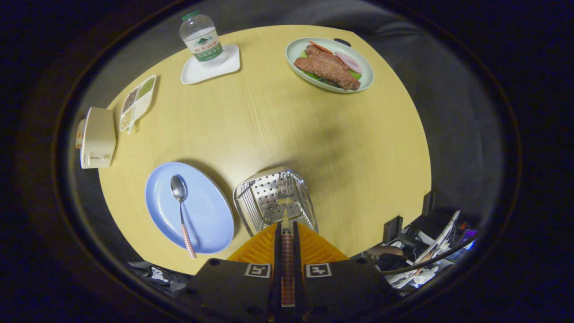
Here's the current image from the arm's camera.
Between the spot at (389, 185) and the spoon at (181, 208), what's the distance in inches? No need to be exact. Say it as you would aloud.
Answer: seventeen inches
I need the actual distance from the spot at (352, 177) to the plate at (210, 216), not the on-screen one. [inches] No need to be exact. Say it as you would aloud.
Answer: eleven inches
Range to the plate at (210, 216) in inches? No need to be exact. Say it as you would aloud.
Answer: nine inches
